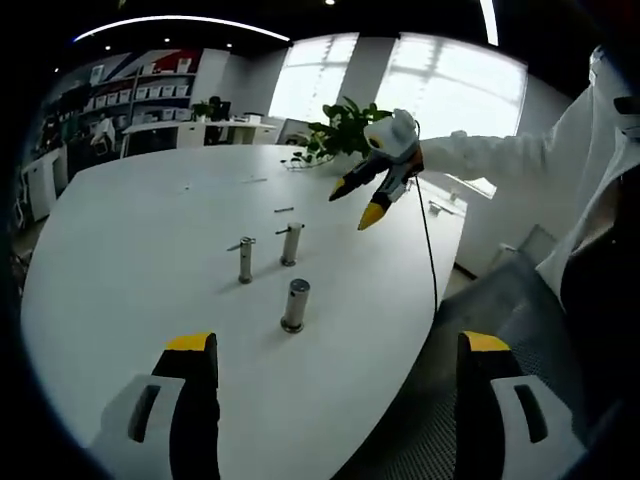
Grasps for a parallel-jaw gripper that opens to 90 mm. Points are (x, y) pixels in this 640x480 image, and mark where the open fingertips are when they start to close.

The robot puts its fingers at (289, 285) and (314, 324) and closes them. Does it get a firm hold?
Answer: Yes

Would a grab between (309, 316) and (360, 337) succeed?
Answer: No

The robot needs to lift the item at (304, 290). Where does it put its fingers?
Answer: [[272, 295], [320, 316]]

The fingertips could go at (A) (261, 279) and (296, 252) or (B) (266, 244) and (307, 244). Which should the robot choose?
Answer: B

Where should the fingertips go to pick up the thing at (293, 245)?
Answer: [[266, 243], [306, 243]]

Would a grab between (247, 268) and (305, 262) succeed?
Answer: No

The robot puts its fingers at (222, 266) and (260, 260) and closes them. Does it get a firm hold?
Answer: Yes

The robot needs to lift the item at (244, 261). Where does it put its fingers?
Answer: [[233, 255], [253, 268]]

